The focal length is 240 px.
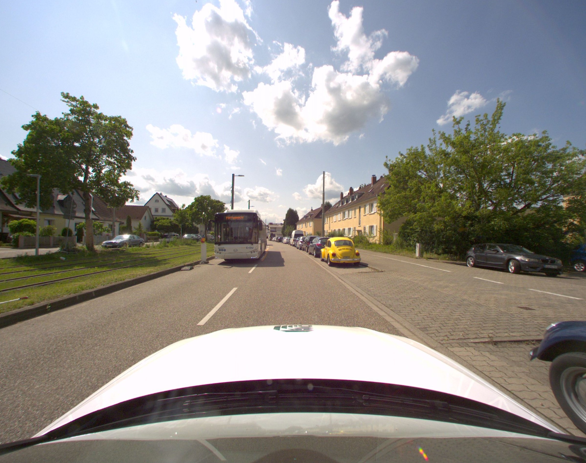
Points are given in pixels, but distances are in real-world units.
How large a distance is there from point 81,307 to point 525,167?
21645 millimetres

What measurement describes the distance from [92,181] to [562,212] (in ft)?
108

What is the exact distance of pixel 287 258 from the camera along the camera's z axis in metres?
16.6

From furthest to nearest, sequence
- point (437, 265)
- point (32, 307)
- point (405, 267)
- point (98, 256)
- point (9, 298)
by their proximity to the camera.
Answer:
point (98, 256), point (437, 265), point (405, 267), point (9, 298), point (32, 307)

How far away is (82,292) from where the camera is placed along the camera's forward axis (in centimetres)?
594

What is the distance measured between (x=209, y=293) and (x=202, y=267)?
6.59 meters

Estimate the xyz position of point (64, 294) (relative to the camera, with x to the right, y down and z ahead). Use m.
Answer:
(-5.62, 1.53, 5.71)

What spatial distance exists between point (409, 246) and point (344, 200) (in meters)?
23.9

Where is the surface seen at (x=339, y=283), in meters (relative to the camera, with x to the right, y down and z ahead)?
(1.52, 1.69, 7.73)

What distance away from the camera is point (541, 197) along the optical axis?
1439 centimetres

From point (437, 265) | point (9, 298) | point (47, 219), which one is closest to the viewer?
point (9, 298)

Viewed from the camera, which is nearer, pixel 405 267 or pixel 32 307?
pixel 32 307

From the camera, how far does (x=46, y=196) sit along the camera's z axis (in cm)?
1500

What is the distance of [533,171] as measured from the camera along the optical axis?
12467mm

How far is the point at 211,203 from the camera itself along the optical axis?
172 feet

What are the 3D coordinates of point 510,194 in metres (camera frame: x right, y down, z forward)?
(11.49, -1.93, 12.66)

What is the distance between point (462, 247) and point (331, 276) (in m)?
12.2

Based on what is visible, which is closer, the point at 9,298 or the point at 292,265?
the point at 9,298

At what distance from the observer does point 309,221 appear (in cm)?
6845

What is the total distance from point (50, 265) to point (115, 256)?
5.12 m

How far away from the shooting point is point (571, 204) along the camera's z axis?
45.2 feet

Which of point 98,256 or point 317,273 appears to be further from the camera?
point 98,256

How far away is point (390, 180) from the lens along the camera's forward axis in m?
20.4
